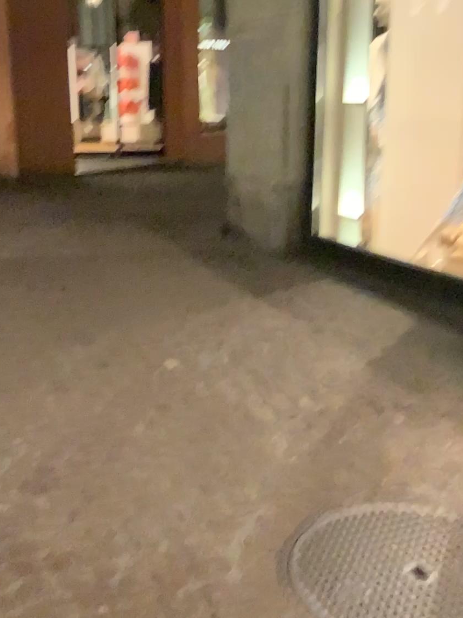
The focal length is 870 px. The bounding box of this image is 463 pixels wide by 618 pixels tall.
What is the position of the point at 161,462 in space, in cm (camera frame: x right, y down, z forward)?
(-23, 52, 291)

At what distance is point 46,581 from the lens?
2256 millimetres

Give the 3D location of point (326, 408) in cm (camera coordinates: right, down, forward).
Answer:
(37, 39, 337)

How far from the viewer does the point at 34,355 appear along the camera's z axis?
3.86 metres

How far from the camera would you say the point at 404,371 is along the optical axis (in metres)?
3.75

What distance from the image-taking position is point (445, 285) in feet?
14.0

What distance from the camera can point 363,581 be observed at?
230cm

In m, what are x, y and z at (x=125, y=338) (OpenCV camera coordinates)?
(-0.50, 0.14, 4.08)

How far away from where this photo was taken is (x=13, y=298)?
4.68 meters

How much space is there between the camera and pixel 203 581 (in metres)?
2.28

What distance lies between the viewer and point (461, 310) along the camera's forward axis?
418 centimetres

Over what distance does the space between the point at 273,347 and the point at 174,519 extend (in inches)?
61.5

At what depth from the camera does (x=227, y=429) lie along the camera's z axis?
317 centimetres
